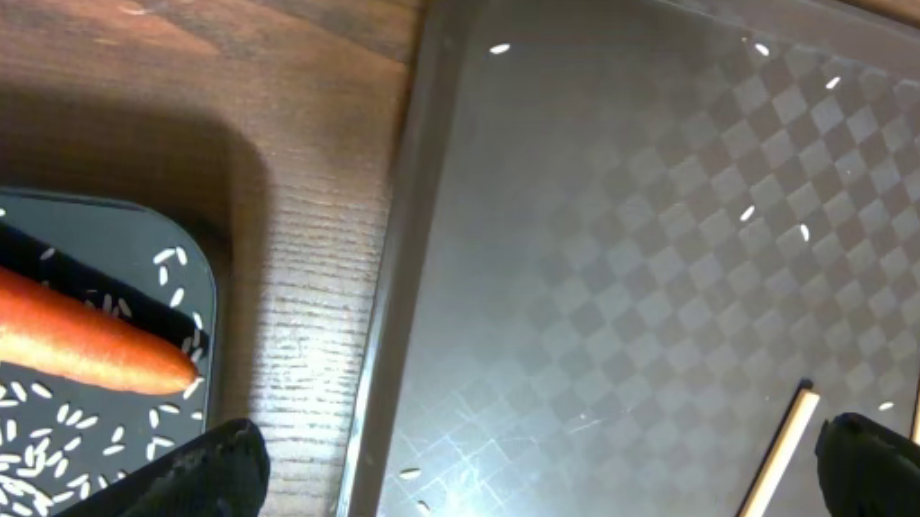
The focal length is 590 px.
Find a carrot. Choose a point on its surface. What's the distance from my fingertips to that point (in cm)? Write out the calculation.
Where the fingertips would meet: at (538, 447), depth: about 9.5 cm
Carrot: at (29, 328), depth: about 16.7 cm
Forward = object depth - fingertip depth = 16.7 - 9.5 = 7.2 cm
Right of the fingertips: about -14.8 cm
Down from the fingertips: about -0.8 cm
Straight-line distance = sqrt(forward^2 + right^2 + down^2) = sqrt(7.2^2 + (-14.8)^2 + (-0.8)^2) = 16.5 cm
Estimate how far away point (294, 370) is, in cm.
20.7
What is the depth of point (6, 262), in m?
0.179
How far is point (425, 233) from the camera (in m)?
0.205
